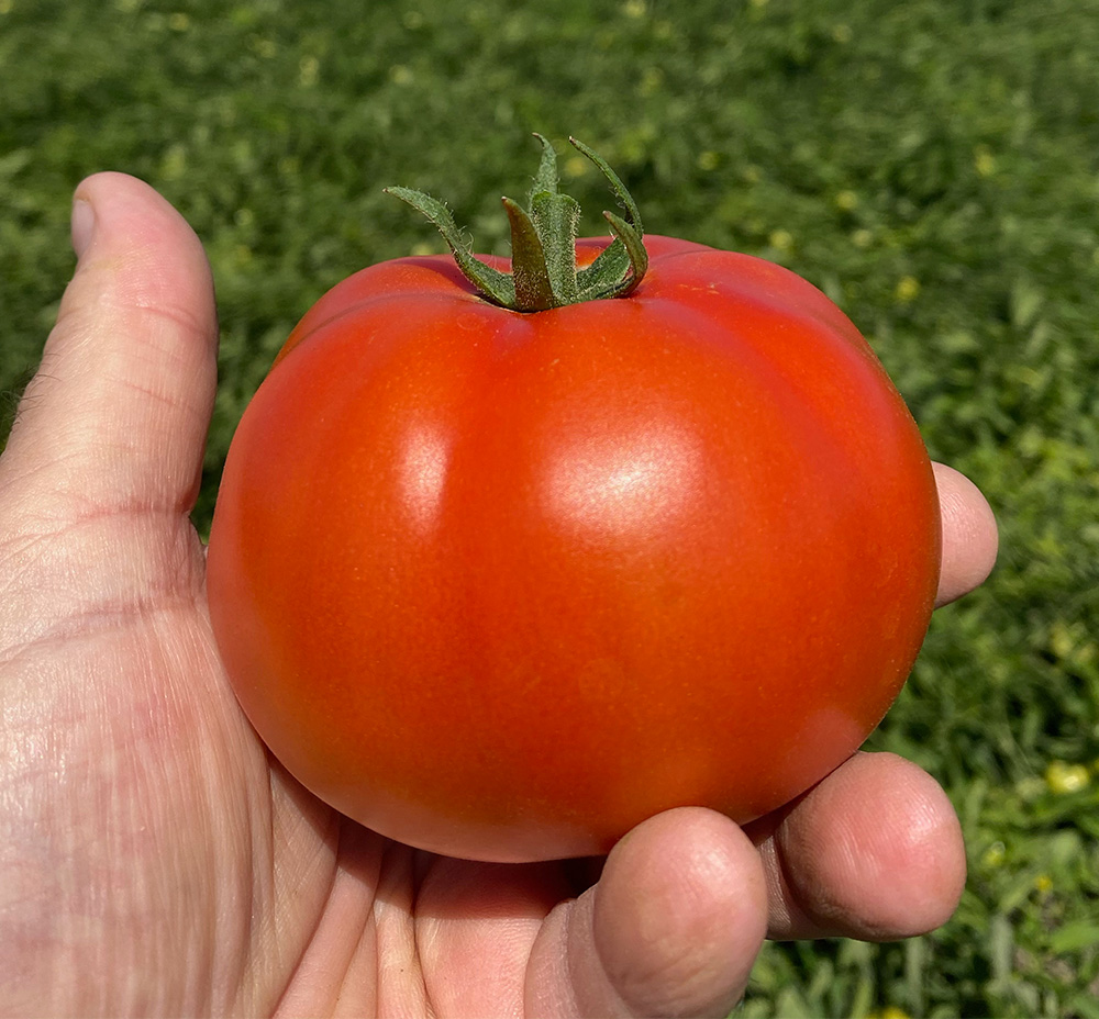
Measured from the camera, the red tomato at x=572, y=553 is 177 millimeters away.
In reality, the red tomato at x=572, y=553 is 84 millimeters wide.
